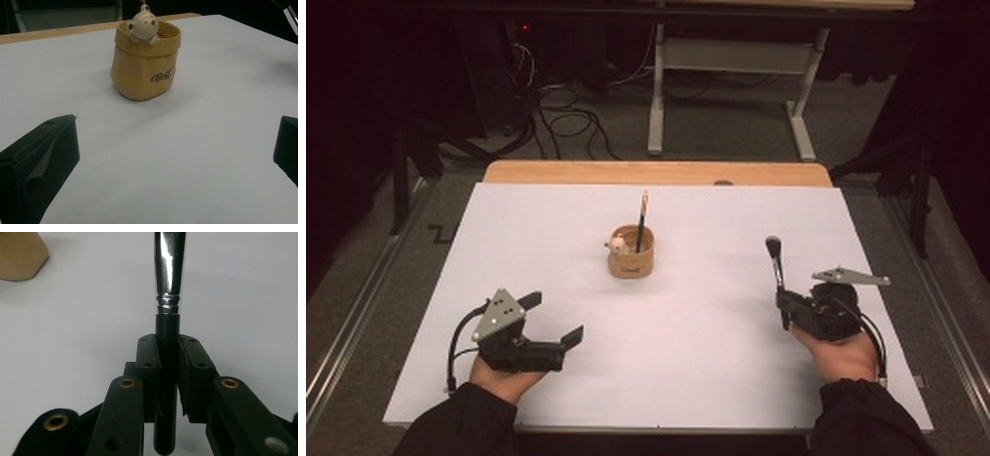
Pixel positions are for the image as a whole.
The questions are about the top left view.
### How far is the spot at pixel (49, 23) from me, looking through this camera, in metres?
It's 1.530m away.

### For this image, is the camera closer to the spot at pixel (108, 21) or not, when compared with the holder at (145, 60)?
No

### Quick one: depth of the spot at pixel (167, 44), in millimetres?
221mm.

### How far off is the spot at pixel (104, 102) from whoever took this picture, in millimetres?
Somewhere near 248mm.

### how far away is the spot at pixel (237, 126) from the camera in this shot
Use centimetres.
Around 23.5cm.

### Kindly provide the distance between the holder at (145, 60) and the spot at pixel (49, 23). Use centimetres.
My estimate is 161.8cm.

